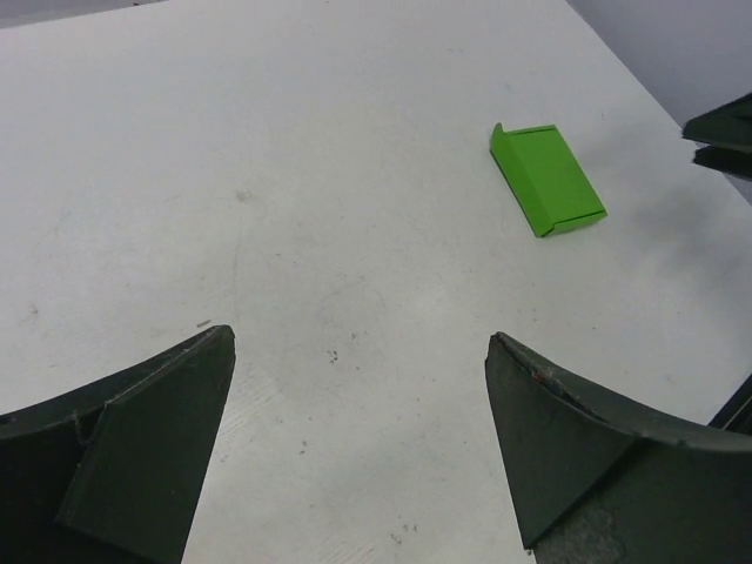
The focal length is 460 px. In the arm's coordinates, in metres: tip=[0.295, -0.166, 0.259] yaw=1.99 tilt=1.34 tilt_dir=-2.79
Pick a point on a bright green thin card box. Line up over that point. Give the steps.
Bright green thin card box: at (557, 199)
Going straight down, the gripper lands at: (284, 436)
Error right in the image ≈ 0.268 m
Error up in the image ≈ 0.258 m
Image right, in the arm's axes = (cos(yaw), sin(yaw)) = (cos(1.99), sin(1.99)) = (-0.407, 0.913)
Image up, in the arm's axes = (-sin(yaw), cos(yaw)) = (-0.913, -0.407)
Move = error right * image right + error up * image up = 0.268 * (-0.407, 0.913) + 0.258 * (-0.913, -0.407) = (-0.345, 0.140) m
New position = tip + move = (0.295, -0.166) + (-0.345, 0.140) = (-0.050, -0.026) m
Distance to move = sqrt((-0.345)^2 + 0.140^2) = 0.372 m
Lined up before moving (within 0.02 m)? 0.372 >= 0.02, so no
